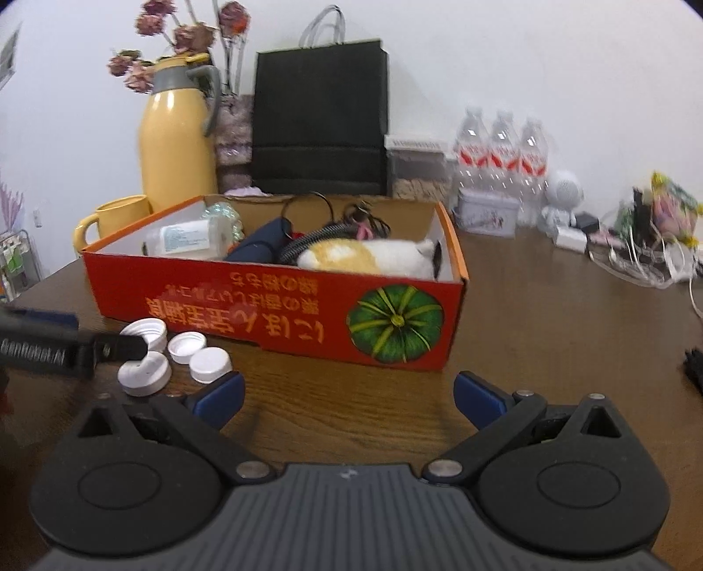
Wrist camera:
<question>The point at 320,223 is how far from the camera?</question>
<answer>408 millimetres</answer>
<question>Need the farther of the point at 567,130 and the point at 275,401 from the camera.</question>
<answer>the point at 567,130</answer>
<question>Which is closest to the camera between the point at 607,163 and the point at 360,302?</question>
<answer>the point at 360,302</answer>
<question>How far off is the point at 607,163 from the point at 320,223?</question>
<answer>618 millimetres</answer>
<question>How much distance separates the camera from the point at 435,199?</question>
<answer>521 millimetres</answer>
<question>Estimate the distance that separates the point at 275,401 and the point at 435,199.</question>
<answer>442 millimetres</answer>
